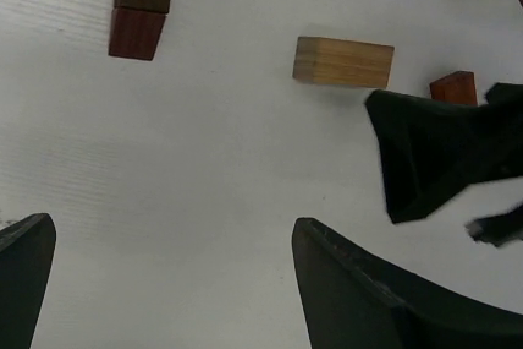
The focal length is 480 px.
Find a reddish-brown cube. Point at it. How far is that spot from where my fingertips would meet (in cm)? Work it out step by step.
Where the fingertips would meet: at (172, 225), depth: about 14.9 cm
Reddish-brown cube: at (455, 88), depth: about 36.5 cm
Forward = object depth - fingertip depth = 36.5 - 14.9 = 21.6 cm
Right of the fingertips: about 20.9 cm
Down from the fingertips: about -8.0 cm
Distance = sqrt(forward^2 + right^2 + down^2) = sqrt(21.6^2 + 20.9^2 + (-8.0)^2) = 31.1 cm
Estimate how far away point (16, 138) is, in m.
0.30
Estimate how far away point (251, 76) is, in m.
0.33
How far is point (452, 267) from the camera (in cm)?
43.4
